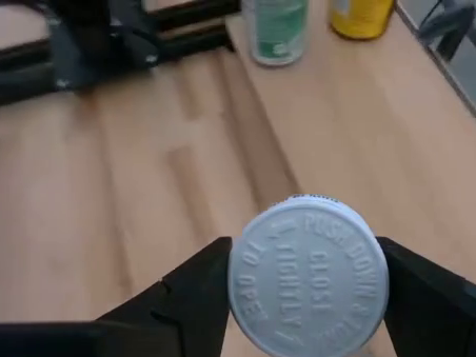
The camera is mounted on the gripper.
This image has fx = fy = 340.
<question>depth from camera for the cap located at (x=306, y=283)
1) 156 mm
2) 91 mm</question>
<answer>2</answer>
<question>Is the breadth of the cap located at (x=306, y=283) smaller than 19 mm?
1) No
2) Yes</question>
<answer>1</answer>
